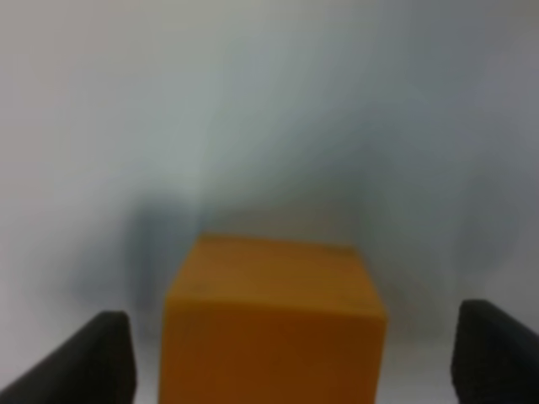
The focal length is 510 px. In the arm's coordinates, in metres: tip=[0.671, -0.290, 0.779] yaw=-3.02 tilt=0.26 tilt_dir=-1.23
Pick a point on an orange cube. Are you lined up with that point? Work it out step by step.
Orange cube: pixel (274, 320)
Going straight down, the gripper lands at: (281, 330)
Offset right in the image ≈ -0.001 m
Offset up in the image ≈ 0.013 m
Image right, in the arm's axes = (cos(yaw), sin(yaw)) = (cos(-3.02), sin(-3.02)) = (-0.993, -0.121)
Image up, in the arm's axes = (-sin(yaw), cos(yaw)) = (0.121, -0.993)
Move = offset right · image right + offset up · image up = -0.001 · (-0.993, -0.121) + 0.013 · (0.121, -0.993) = (0.003, -0.013) m
New position = tip + move = (0.671, -0.290) + (0.003, -0.013) = (0.674, -0.303) m
Distance to move = √(0.003² + (-0.013)²) = 0.013 m
Lined up (within 0.02 m)? 0.013 < 0.02, so yes
